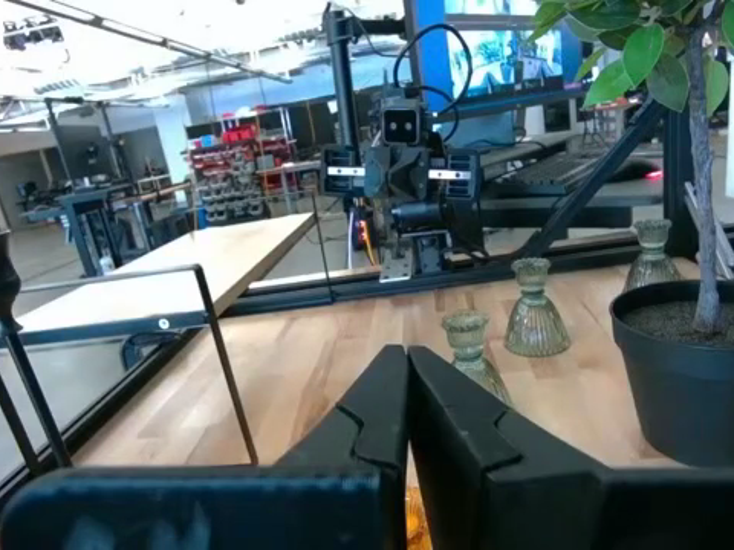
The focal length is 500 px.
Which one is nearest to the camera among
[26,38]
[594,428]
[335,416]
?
[335,416]

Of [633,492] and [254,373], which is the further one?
[254,373]

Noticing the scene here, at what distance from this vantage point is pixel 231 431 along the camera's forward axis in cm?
42.9

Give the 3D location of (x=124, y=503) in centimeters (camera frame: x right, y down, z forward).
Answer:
(-1.7, 1.6, 3.5)

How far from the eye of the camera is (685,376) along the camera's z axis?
294 millimetres

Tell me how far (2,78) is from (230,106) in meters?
1.767

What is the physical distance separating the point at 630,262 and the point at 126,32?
4.203 metres

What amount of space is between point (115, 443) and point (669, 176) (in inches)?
27.33

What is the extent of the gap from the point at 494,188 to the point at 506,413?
91.7 cm

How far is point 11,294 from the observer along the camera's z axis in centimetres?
21.7

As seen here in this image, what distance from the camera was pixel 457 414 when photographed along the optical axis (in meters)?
0.073

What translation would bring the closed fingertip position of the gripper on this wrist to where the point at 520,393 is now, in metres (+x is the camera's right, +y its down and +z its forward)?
(0.123, 0.082, 0.318)

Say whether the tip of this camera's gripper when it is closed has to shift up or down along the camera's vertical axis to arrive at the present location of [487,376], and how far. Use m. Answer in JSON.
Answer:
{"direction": "down", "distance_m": 0.065}

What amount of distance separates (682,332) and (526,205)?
52.8 cm

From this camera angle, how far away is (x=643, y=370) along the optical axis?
1.037ft

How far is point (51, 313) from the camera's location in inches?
14.90

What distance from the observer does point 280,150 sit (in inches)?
155.04

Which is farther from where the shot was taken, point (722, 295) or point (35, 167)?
point (35, 167)

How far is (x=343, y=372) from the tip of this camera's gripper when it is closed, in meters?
0.401

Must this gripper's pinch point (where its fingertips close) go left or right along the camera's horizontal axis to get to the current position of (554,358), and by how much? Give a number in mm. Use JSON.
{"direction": "right", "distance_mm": 169}

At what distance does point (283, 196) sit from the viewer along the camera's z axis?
4023 mm

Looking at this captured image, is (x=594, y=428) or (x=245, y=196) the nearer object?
(x=594, y=428)

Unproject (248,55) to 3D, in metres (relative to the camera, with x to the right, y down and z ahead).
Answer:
(-0.951, -1.756, 3.950)

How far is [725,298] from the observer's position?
1.101 feet

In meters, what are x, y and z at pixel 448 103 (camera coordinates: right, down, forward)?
(0.163, -0.343, 0.990)

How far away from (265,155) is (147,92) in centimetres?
109.6

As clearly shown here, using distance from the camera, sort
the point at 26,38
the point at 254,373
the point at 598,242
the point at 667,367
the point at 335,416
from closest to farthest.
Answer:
the point at 335,416
the point at 667,367
the point at 254,373
the point at 598,242
the point at 26,38
